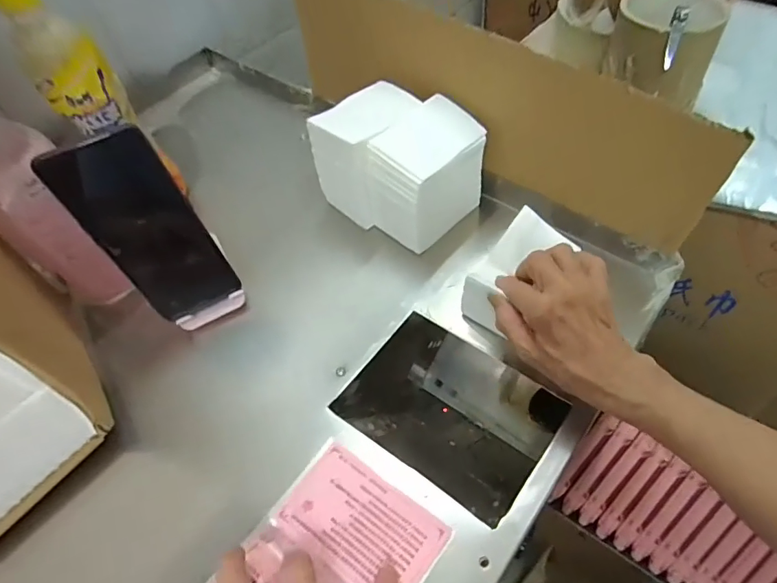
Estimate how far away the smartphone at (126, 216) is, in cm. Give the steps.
Edge pixels: (80, 144), (229, 314)
Physical span across the line of sight ≈ 19.1 cm
Span in pixels = √((229 - 80)² + (314 - 144)²) = 226 px
Focal length ≈ 460 px
Distance = focal length · physical span / span in pixels = 460 · 19.1 / 226 = 38.9 cm
